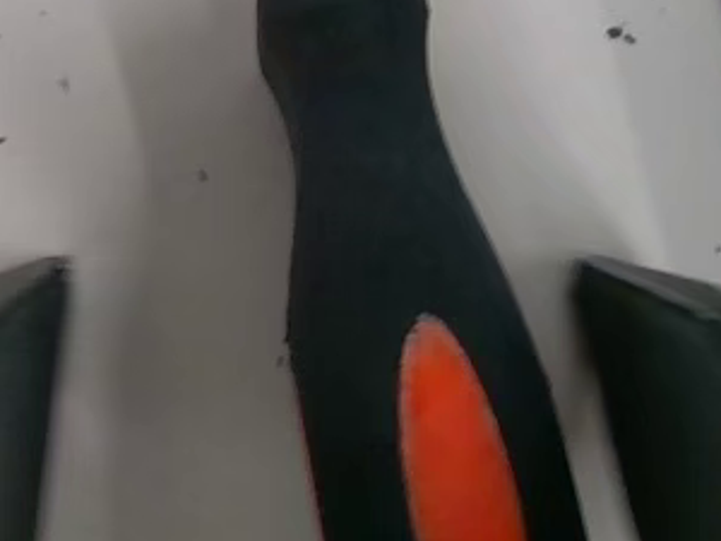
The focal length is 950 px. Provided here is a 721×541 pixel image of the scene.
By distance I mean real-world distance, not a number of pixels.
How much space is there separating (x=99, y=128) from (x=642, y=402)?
0.06 metres

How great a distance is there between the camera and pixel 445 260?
88mm

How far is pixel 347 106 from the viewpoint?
9.5cm

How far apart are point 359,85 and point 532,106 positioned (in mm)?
24

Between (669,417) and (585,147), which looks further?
(585,147)

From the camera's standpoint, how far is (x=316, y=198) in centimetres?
9.2

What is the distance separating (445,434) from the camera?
0.08 m

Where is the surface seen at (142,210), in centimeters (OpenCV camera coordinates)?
(-2.4, -0.6, 10.1)

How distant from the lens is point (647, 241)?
0.355ft

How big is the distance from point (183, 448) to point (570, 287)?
0.04 meters

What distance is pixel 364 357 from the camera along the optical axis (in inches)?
3.35

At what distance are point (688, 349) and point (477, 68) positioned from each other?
0.136ft

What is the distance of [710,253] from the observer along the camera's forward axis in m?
0.11

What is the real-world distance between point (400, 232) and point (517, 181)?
24 mm

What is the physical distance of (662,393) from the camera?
90 millimetres

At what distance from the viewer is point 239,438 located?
0.10m

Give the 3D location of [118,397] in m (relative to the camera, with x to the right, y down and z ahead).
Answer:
(-0.025, 0.013, 0.096)

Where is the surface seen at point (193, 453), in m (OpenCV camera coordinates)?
(-0.017, 0.018, 0.096)
